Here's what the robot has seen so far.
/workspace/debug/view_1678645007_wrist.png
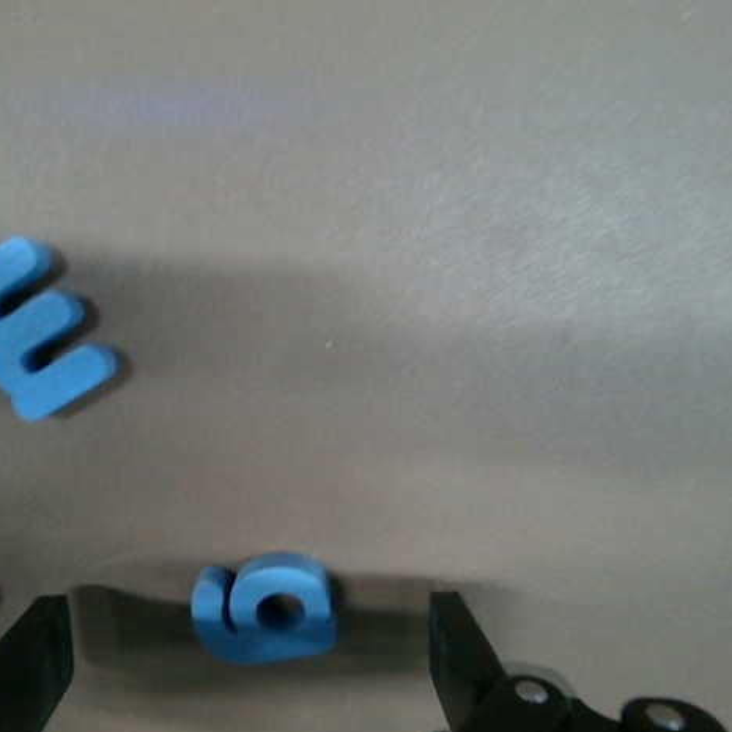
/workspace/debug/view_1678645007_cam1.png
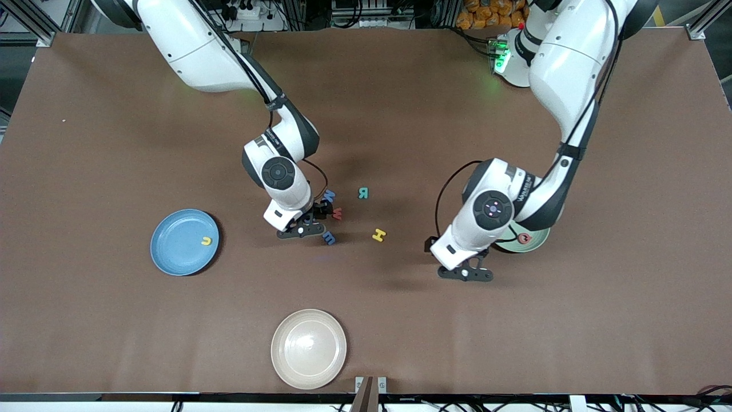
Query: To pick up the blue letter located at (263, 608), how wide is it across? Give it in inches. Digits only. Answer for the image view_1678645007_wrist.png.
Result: 1.3
